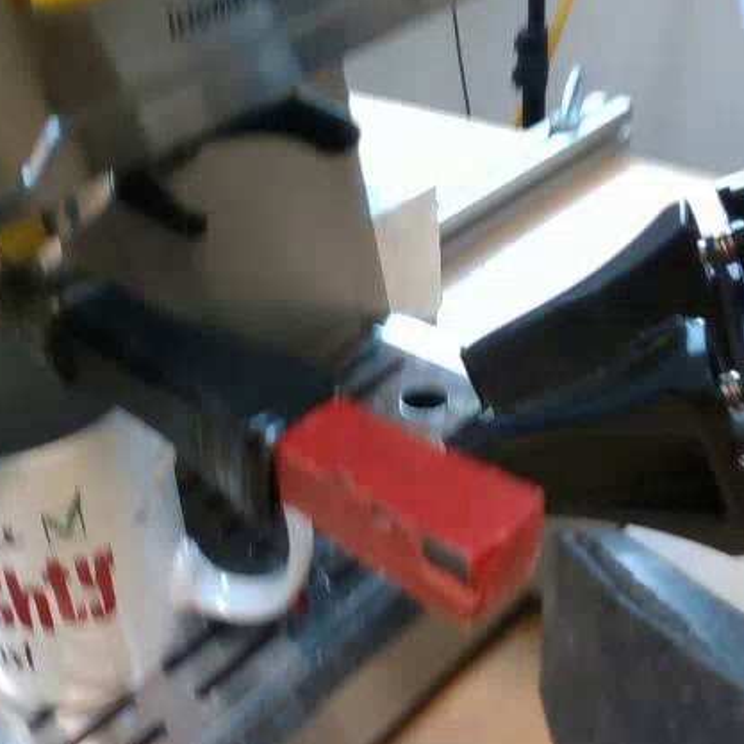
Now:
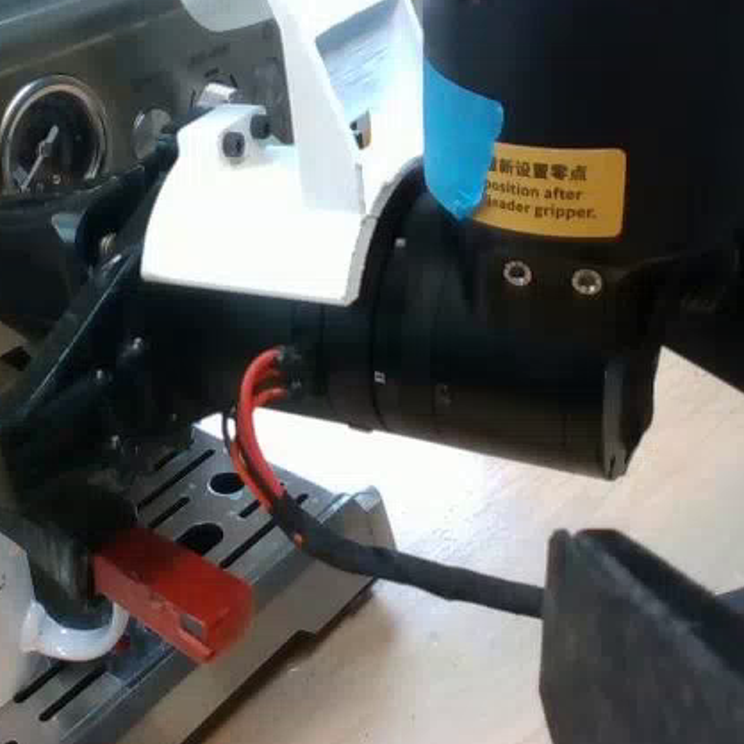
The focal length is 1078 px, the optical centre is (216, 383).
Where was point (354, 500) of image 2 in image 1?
hidden
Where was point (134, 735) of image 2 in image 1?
[320, 721]
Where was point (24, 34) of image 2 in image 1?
out of view
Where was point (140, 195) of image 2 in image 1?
out of view
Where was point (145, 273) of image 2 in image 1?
out of view
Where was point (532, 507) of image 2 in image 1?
out of view
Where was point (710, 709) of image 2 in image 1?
on the gripper
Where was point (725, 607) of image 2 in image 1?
on the gripper
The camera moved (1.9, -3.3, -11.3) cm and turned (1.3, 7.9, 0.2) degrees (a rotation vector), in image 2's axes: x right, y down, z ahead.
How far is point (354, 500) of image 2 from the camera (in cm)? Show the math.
Match in image 1: hidden, so can't triangulate
Estimated depth: about 53.5 cm
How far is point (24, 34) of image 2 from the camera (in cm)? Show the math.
Match in image 1: out of view, so can't triangulate
Estimated depth: about 31.6 cm
